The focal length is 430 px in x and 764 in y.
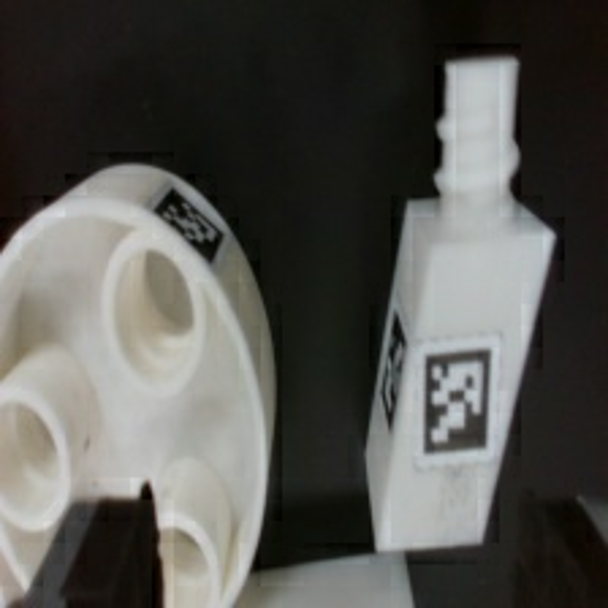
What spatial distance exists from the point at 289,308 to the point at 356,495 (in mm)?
56

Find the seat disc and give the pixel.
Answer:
(109, 354)

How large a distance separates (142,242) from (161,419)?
0.163ft

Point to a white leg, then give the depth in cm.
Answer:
[462, 327], 13.1 cm

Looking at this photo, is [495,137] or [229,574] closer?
[495,137]

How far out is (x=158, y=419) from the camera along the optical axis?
166 millimetres

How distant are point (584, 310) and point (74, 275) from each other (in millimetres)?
191

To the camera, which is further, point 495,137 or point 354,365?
point 354,365

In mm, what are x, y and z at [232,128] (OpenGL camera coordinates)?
(-27, 35, -155)

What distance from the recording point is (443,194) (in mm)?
134

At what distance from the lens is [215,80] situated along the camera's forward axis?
152mm

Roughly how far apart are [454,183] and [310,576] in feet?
0.360

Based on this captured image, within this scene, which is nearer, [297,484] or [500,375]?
[500,375]

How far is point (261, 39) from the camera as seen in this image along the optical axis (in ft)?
0.489

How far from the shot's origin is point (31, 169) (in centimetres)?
15.8

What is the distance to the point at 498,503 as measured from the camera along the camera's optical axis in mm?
184

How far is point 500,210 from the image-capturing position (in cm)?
12.9

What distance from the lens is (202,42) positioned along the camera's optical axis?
149mm

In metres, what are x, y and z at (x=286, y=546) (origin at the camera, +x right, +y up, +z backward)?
(-0.010, -0.061, -0.189)
